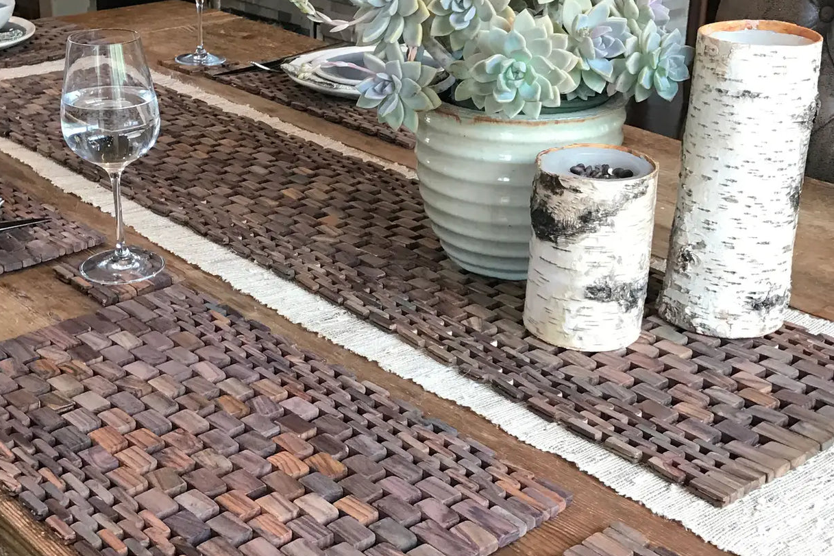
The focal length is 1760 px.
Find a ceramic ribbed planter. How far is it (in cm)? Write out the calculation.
Location: (495, 177)
Endpoints: (435, 232), (619, 95)
Span in the image = √((619 - 435)² + (232 - 95)²) = 229 px
True span ≈ 20.7 cm
Depth = focal length × true span / span in the image = 1760 × 20.7 / 229 = 159.1 cm
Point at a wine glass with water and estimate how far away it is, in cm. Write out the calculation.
Location: (110, 131)
Endpoints: (102, 30), (122, 284)
Span in the image = √((122 - 102)² + (284 - 30)²) = 255 px
True span ≈ 23.0 cm
Depth = focal length × true span / span in the image = 1760 × 23.0 / 255 = 158.7 cm
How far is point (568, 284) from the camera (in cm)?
147.3
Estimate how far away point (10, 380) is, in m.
1.44
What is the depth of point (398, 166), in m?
1.93
